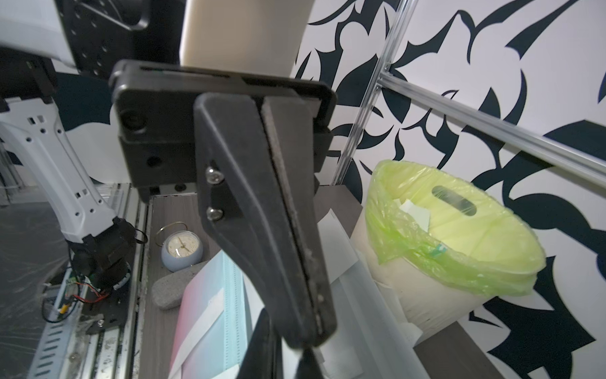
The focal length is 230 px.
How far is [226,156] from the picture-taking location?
0.238ft

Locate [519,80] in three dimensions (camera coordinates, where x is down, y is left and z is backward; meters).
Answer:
(-0.210, -0.446, -0.503)

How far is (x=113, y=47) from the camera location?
0.145 m

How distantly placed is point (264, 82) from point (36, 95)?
1.224 feet

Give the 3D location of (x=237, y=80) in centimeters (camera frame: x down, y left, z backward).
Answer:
(-4.3, 2.8, -9.3)

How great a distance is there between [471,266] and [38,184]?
605 mm

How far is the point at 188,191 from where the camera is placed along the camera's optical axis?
4.61 inches

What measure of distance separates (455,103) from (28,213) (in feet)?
3.505

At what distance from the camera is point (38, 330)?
0.348 m

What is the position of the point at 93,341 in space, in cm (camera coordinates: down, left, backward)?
(24.4, 36.0, -36.0)

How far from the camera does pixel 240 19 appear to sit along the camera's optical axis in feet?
0.279

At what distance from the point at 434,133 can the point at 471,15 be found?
0.256 metres

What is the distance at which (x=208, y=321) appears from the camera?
26.1 cm

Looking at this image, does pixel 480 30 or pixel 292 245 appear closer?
pixel 292 245

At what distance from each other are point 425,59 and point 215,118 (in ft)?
2.523

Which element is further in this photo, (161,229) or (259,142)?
(161,229)

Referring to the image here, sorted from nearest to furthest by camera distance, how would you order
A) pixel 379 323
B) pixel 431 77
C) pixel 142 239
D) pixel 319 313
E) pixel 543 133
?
pixel 319 313 → pixel 379 323 → pixel 543 133 → pixel 142 239 → pixel 431 77

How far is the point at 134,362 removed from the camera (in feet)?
1.178

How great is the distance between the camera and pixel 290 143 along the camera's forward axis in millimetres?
83

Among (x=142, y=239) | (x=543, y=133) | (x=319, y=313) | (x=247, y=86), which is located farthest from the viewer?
(x=142, y=239)

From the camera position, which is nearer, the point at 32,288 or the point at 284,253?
the point at 284,253

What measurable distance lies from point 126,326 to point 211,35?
508 millimetres

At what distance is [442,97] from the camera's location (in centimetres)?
62.7
